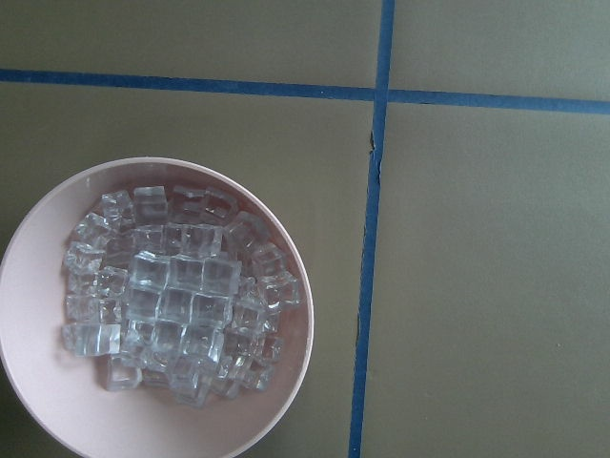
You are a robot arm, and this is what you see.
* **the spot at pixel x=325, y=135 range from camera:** 36 centimeters
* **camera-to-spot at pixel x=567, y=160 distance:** 36 centimeters
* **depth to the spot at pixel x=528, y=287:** 36 centimeters
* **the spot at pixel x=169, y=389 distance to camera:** 34 centimeters
